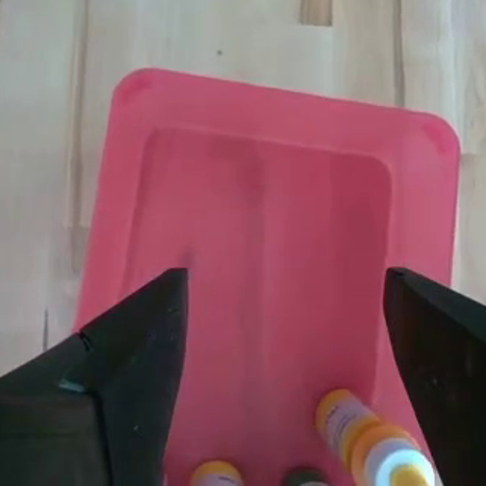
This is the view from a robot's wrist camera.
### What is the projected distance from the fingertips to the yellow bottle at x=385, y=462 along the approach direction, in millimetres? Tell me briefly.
The yellow bottle at x=385, y=462: 66 millimeters.

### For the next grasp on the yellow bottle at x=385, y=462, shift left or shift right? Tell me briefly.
Right, no doubt.

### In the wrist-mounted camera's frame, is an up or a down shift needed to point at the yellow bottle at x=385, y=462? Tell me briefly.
Direction: down.

